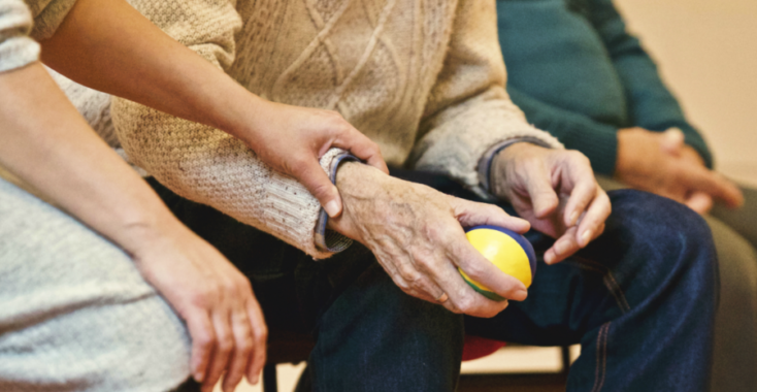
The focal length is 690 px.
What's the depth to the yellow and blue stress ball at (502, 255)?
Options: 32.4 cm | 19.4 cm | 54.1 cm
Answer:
54.1 cm
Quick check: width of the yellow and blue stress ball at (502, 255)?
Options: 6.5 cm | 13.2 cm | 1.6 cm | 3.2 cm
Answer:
6.5 cm
